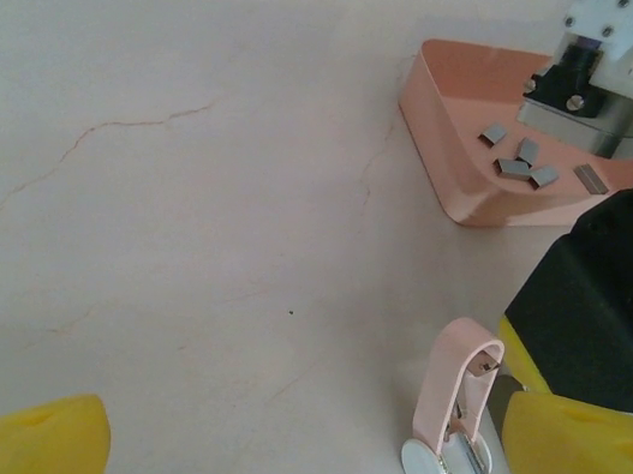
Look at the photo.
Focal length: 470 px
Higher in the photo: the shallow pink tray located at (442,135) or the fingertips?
the shallow pink tray located at (442,135)
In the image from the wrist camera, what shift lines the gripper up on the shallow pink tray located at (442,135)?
8.3 cm right, 0.7 cm up
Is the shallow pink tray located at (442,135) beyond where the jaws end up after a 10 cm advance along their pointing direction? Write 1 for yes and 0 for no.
1
